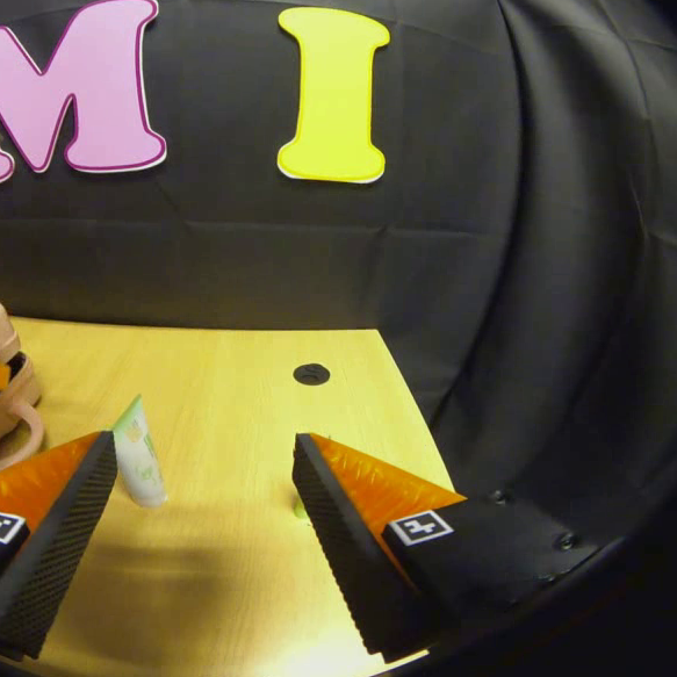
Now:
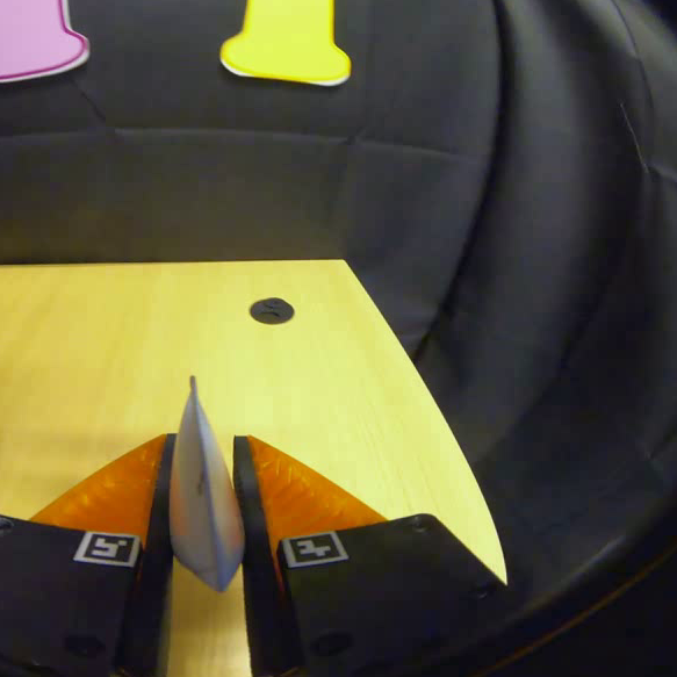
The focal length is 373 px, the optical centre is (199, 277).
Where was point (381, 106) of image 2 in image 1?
[412, 195]
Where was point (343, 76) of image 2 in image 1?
[379, 173]
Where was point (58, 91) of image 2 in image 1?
[140, 183]
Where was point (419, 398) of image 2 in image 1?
[424, 448]
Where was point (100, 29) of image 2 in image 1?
[175, 130]
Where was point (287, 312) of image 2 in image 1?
[324, 376]
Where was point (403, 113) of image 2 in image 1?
[430, 201]
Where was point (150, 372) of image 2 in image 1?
[212, 422]
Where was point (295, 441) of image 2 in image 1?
hidden
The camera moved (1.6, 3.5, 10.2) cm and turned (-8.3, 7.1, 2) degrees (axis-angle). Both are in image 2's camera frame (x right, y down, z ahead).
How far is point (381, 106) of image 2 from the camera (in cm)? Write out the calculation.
Match in image 1: (412, 195)
Lens distortion: too large to triangulate
Depth by eye: about 40.6 cm
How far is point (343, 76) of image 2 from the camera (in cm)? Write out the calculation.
Match in image 1: (379, 173)
Lens distortion: too large to triangulate
Depth by eye: about 38.1 cm
